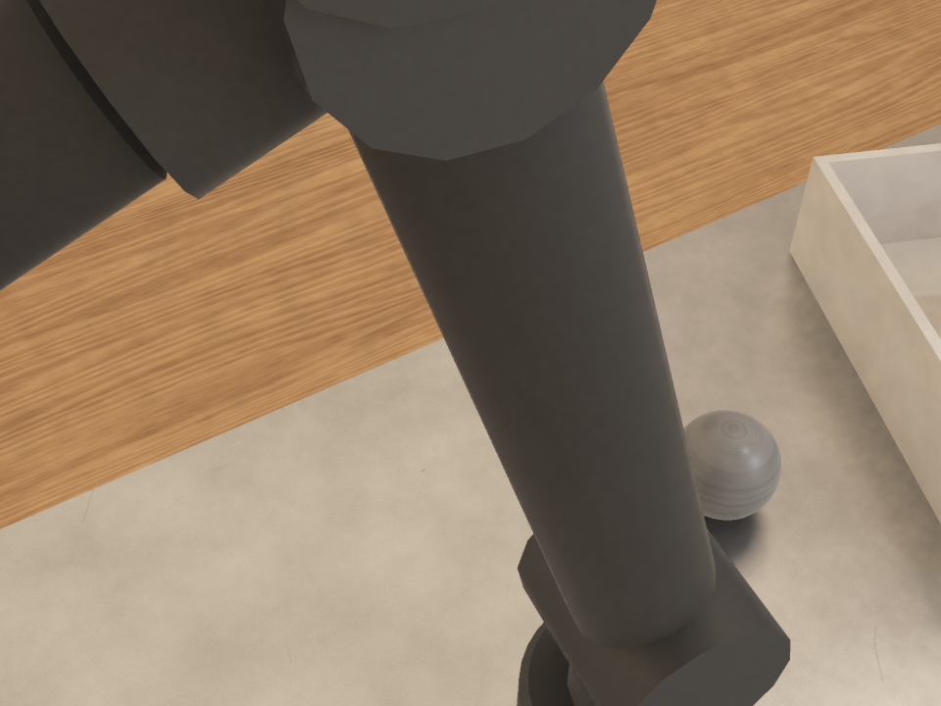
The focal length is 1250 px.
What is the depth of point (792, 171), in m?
2.390
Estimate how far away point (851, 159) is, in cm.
75.8
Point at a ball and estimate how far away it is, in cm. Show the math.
Pixel: (732, 463)
Edge pixels: (725, 410), (749, 514)
Span in the image = √((749 − 725)² + (514 − 410)²) = 107 px
True span ≈ 5.4 cm
Distance = focal length × true span / span in the image = 1250 × 5.4 / 107 = 63.1 cm
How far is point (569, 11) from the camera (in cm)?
23.7
